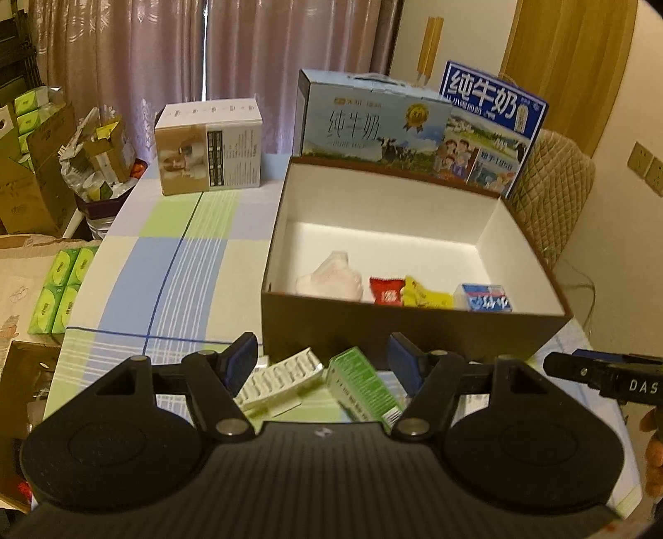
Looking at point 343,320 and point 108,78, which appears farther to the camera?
point 108,78

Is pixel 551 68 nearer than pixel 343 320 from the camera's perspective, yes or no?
No

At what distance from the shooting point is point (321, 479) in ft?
0.15

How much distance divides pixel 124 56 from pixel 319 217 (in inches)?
53.70

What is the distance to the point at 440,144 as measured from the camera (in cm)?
55.6

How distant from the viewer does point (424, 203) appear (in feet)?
1.50

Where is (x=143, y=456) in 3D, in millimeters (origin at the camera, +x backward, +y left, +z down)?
(-45, 36, 38)

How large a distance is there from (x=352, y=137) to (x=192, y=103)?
309 millimetres

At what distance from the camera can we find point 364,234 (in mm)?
496

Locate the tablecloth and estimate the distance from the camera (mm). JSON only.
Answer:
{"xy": [166, 265], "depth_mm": 394}

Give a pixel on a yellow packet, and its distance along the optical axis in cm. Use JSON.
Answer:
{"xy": [425, 294], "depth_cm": 41.0}

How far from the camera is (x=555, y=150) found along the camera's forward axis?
0.64m

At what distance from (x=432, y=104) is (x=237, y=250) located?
0.43 meters

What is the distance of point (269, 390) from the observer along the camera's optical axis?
0.26 m

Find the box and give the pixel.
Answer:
[414, 332]

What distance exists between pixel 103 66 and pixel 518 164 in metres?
1.68

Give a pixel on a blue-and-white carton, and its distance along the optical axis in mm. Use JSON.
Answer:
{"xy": [485, 298], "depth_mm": 388}

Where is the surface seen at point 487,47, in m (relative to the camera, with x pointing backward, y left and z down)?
(-0.555, -0.408, -0.548)

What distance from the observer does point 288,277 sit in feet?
1.35

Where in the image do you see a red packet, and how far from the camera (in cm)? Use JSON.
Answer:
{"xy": [386, 290], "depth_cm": 38.6}

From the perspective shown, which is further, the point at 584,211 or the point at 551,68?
the point at 584,211

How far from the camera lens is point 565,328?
40.7cm
